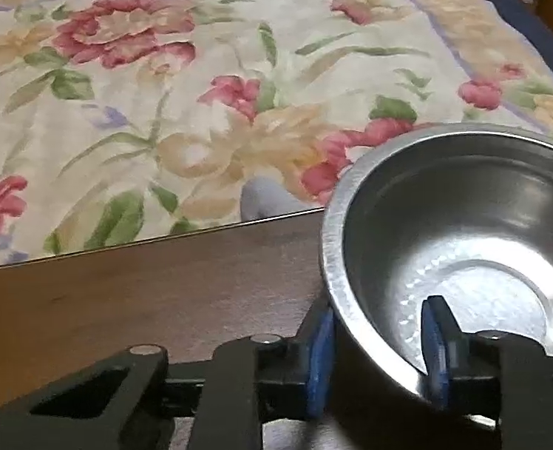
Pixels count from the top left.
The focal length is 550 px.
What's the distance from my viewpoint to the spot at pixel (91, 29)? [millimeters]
880 mm
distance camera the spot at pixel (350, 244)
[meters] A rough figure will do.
0.17 m
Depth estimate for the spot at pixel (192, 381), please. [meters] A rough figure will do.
0.10 m
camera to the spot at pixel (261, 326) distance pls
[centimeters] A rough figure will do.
20 cm
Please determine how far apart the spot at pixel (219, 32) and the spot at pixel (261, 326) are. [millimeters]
752 mm
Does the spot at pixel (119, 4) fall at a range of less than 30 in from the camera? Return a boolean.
false
